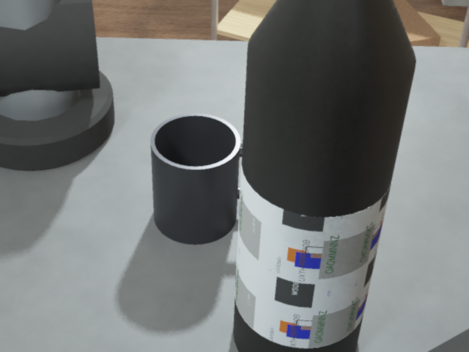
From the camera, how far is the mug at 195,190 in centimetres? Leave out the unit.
60.6
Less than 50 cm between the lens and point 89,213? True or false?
false
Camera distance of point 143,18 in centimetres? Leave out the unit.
239.9
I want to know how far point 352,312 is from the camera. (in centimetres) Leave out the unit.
51.7
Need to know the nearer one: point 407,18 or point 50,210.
point 50,210
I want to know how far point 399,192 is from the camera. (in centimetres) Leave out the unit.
69.9
